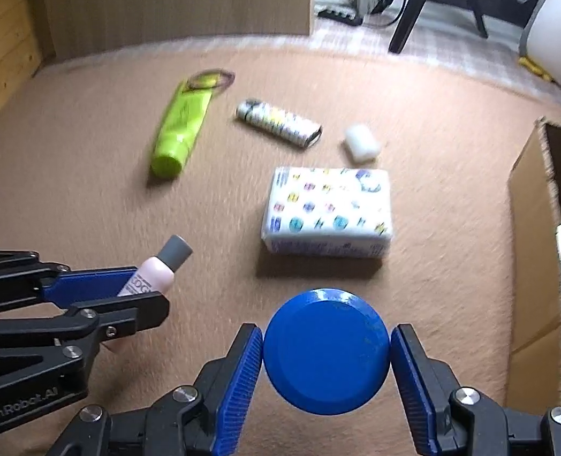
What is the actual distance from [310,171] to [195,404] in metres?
0.167

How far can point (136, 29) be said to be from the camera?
44.0 cm

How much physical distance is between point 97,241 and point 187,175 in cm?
9.2

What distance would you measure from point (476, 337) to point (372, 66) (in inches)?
11.52

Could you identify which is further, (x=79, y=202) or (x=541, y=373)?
(x=79, y=202)

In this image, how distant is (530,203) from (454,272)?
0.071 meters

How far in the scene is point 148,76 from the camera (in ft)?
1.242

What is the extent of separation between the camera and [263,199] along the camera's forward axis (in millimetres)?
238

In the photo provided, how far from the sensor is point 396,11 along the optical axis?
1.326 ft

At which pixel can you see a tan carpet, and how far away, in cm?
[55,174], 30.3 cm

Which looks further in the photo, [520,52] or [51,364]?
[520,52]

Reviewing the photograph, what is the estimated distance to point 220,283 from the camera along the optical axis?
20.7cm

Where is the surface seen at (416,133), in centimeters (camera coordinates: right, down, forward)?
(11.4, -8.3, 25.8)

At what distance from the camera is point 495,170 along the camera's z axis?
0.748 ft

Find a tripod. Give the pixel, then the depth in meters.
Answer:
(410, 14), 0.310 meters

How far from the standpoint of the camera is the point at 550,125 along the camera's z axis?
0.168 m

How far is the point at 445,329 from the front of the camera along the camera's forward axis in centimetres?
17.0

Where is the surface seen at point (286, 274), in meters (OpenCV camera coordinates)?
(0.003, 0.029, 0.204)

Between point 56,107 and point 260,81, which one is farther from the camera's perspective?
point 56,107

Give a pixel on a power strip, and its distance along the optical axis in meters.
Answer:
(340, 14), 0.402 meters
